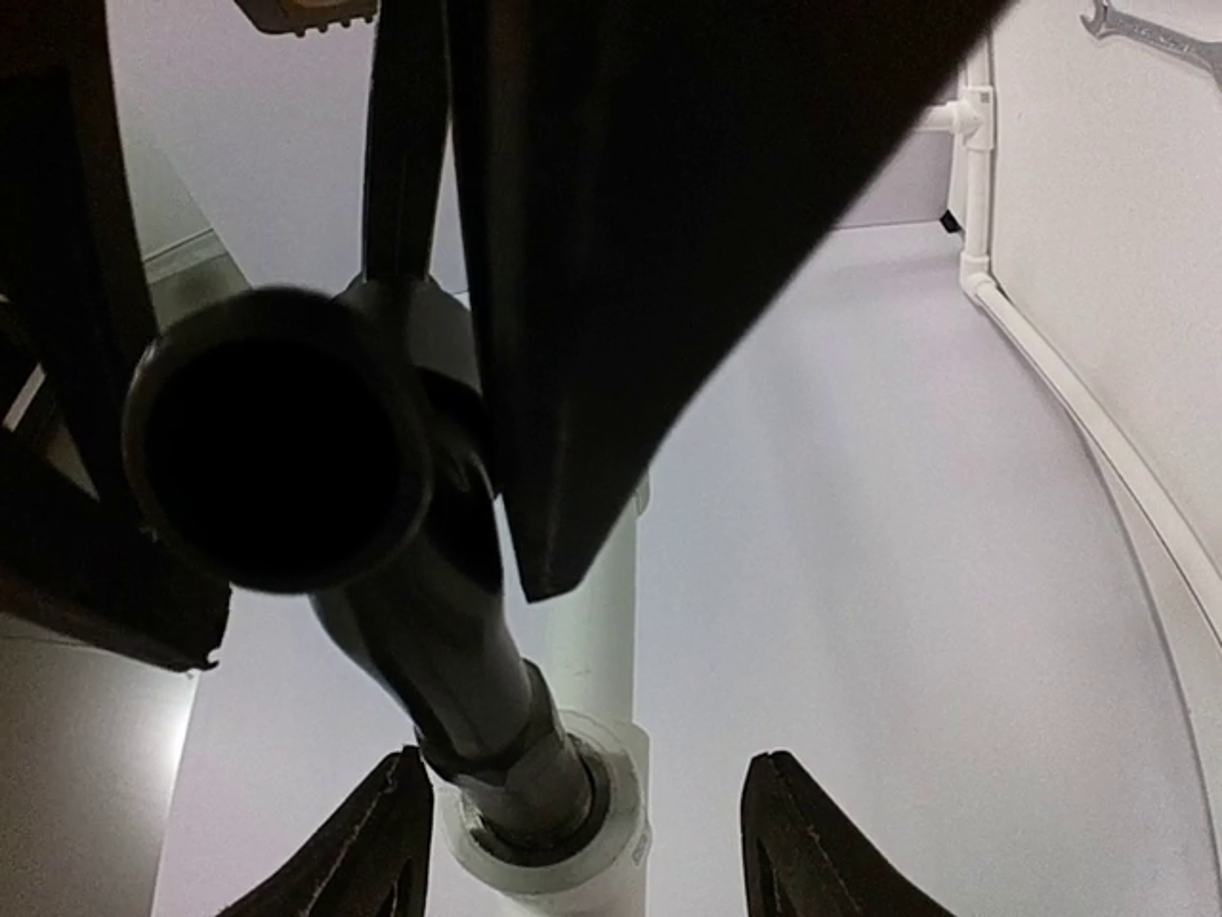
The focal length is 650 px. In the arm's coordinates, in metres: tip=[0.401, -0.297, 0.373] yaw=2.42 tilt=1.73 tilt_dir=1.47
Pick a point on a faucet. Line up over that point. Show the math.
Faucet: at (459, 669)
Spot straight below the gripper: (589, 785)
Gap right in the picture ≈ -0.041 m
Gap up in the picture ≈ -0.012 m, ignoring height (the point only appears above the landing spot because of the viewpoint)
Picture right, in the arm's axes = (cos(yaw), sin(yaw)) = (cos(2.42), sin(2.42)) = (-0.751, 0.661)
Picture up, in the arm's axes = (-sin(yaw), cos(yaw)) = (-0.661, -0.751)
Move = gap right * picture right + gap up * picture up = -0.041 * (-0.751, 0.661) + (-0.012) * (-0.661, -0.751) = (0.039, -0.018) m
New position = tip + move = (0.401, -0.297) + (0.039, -0.018) = (0.440, -0.315) m
Distance to move = sqrt(0.039^2 + (-0.018)^2) = 0.043 m
Lined up before moving (within 0.02 m)? 0.043 >= 0.02, so no
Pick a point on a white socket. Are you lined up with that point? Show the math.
White socket: at (573, 879)
Spot straight below the gripper: (589, 785)
Gap right in the picture ≈ 0.017 m, ignoring height (the point only appears left of the landing spot because of the viewpoint)
Gap up in the picture ≈ 0.019 m, ignoring height (the point only appears below the landing spot because of the viewpoint)
Picture right, in the arm's axes = (cos(yaw), sin(yaw)) = (cos(2.42), sin(2.42)) = (-0.751, 0.661)
Picture up, in the arm's axes = (-sin(yaw), cos(yaw)) = (-0.661, -0.751)
Move = gap right * picture right + gap up * picture up = 0.017 * (-0.751, 0.661) + 0.019 * (-0.661, -0.751) = (-0.025, -0.003) m
New position = tip + move = (0.401, -0.297) + (-0.025, -0.003) = (0.376, -0.300) m
Distance to move = sqrt((-0.025)^2 + (-0.003)^2) = 0.025 m
Lined up (within 0.02 m)? 0.025 >= 0.02, so no
